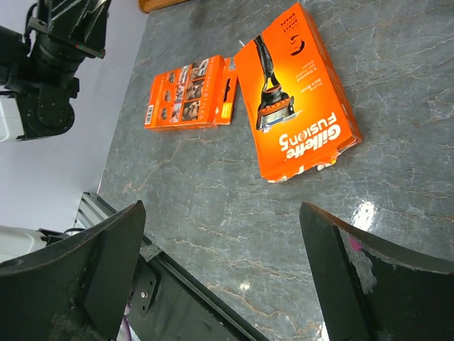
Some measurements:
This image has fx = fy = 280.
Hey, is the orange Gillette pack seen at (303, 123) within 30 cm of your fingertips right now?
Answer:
yes
